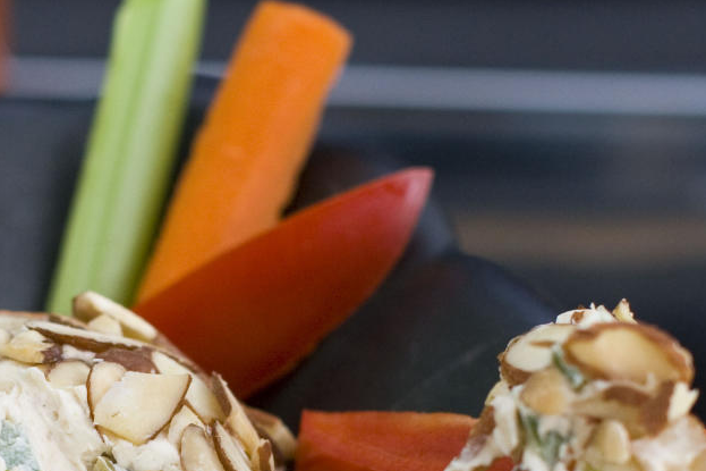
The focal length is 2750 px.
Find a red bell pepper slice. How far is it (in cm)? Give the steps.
Pixel: (291, 280)
Edge pixels: (184, 350), (428, 188)
Span in pixels = sqrt((428 - 184)**2 + (350 - 188)**2) = 293 px
Actual span ~ 5.6 cm
Depth = focal length * actual span / span in pixels = 2750 * 5.6 / 293 = 52.6 cm
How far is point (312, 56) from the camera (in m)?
0.563
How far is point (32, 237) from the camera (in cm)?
58.5
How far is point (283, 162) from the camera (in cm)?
55.9
